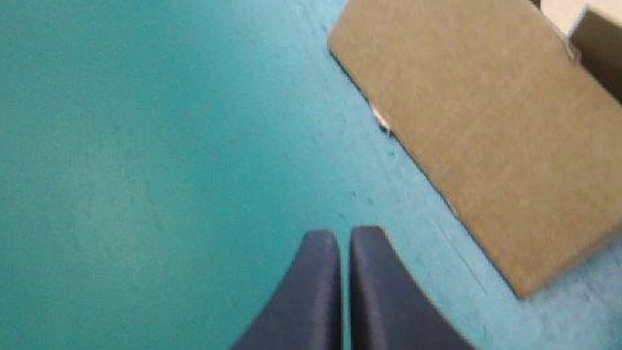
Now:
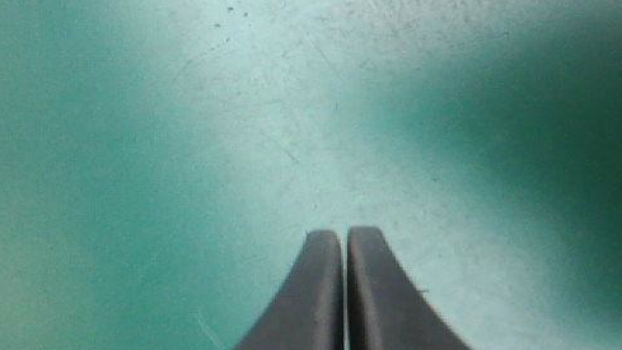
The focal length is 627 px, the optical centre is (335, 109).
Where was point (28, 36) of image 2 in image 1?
[146, 239]
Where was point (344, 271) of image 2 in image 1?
on the gripper
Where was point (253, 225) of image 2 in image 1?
out of view
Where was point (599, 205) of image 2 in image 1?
out of view
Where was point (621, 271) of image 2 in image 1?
out of view
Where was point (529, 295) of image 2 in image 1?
out of view
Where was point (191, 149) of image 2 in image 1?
out of view
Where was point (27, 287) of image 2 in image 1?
out of view
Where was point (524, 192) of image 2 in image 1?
out of view
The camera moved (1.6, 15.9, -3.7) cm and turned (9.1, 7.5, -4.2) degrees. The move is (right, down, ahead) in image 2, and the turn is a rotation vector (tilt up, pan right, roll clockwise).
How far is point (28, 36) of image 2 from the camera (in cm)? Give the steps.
Same point in image 1: (146, 239)
Lens distortion: small
With the camera's turn undone = (146, 239) rotated by (-9.1, -7.5, 4.2) degrees = (27, 338)
Disparity in y = 338 - 36 = 302 px
Pixels from centre = 338 - 109 = 229 px
Depth = (focal length * move down - pixels from centre * move ahead) / disparity = (627 * 15.9 - 229 * (-3.7)) / 302 = (9969.3 - (-847.3)) / 302 = 10816.6 / 302 = 35.8 cm
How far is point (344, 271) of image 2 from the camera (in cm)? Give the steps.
Same point in image 1: it moves with the camera, so can't triangulate
Depth: about 10.2 cm
